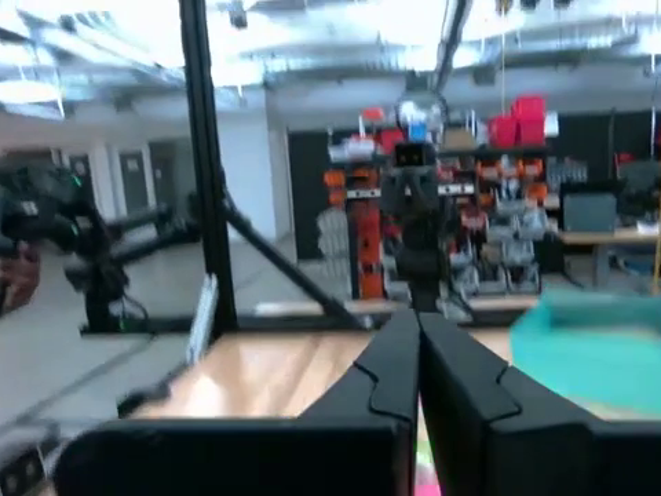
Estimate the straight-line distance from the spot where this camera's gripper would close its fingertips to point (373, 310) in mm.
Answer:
730

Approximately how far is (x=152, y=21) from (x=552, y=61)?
3.89 meters

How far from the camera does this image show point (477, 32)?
423.4 cm

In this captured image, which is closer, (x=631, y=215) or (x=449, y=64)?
(x=631, y=215)

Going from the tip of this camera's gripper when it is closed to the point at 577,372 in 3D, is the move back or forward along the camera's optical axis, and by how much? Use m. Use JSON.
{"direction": "forward", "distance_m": 0.365}

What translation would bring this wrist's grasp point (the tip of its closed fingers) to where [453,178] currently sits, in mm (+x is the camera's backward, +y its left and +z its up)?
(-493, -150, 115)

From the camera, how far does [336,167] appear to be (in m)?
2.79

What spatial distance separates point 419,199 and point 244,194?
4.42m

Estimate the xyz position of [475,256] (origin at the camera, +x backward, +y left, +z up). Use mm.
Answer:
(-2266, -761, -46)

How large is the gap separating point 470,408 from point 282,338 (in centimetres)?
71.8

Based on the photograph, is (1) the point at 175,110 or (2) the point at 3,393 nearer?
(2) the point at 3,393

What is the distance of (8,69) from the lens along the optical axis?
15.182ft

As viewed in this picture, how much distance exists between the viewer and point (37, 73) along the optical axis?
4.63 m

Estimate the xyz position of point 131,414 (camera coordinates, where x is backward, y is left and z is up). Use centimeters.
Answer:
(-54.9, 23.5, -19.7)

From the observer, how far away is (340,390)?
6.6 centimetres

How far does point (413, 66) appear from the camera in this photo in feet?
14.80

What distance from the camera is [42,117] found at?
468.1 cm

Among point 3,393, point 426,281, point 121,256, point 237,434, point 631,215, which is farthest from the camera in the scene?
point 3,393

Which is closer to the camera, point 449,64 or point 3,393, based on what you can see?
point 3,393

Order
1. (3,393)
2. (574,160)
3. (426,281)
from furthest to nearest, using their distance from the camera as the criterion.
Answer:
1. (574,160)
2. (3,393)
3. (426,281)

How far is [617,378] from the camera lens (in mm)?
449

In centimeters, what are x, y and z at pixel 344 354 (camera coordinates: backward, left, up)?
(-67.1, -2.3, -16.0)

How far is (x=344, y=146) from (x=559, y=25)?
114.79 inches

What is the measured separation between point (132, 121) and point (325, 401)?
5140mm

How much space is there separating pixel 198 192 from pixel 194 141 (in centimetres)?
8.4

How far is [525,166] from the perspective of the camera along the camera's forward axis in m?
2.12

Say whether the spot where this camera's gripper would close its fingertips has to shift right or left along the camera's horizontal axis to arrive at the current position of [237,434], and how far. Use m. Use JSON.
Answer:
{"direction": "left", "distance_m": 0.028}
